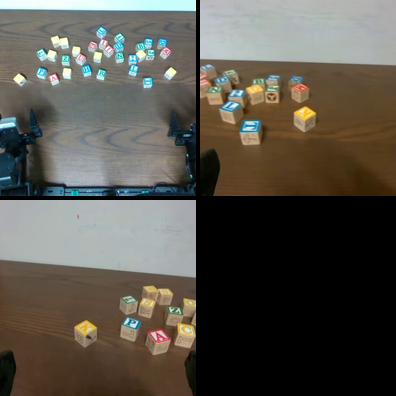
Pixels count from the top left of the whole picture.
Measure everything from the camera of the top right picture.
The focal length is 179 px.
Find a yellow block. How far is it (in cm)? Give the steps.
Position in the image: (304, 118)
Endpoints: (305, 106), (305, 131)
Span in the image = 131 − 106 = 25 px
Physical span ≈ 4.8 cm
Depth = focal length × physical span / span in the image = 179 × 4.8 / 25 = 34.4 cm
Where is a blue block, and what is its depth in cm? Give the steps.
Position in the image: (250, 129)
Endpoints: (251, 119), (251, 144)
Span in the image = 144 − 119 = 25 px
Physical span ≈ 4.2 cm
Depth = focal length × physical span / span in the image = 179 × 4.2 / 25 = 30.1 cm
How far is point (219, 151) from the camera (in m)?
0.291
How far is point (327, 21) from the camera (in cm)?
54.5
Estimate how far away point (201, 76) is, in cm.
44.1
